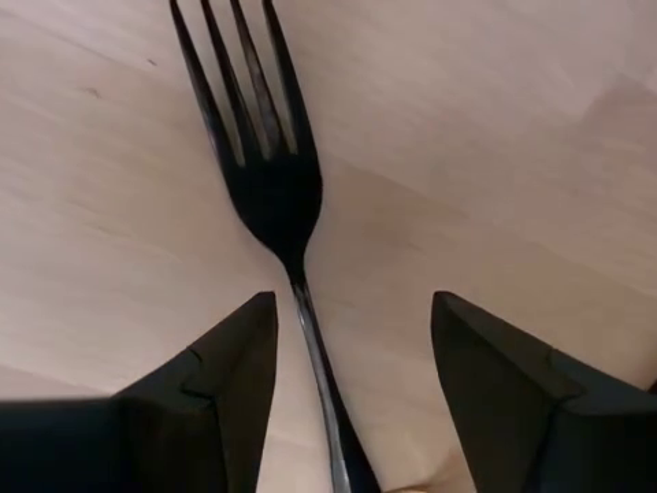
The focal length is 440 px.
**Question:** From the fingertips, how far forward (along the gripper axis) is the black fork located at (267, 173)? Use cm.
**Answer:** 1.5

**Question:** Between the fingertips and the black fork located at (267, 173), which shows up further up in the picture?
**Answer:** the black fork located at (267, 173)

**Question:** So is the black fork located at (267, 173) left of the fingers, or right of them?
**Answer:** left

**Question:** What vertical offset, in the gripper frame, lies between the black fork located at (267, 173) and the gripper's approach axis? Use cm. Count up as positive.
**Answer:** 3.4

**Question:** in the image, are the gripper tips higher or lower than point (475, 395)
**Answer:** higher

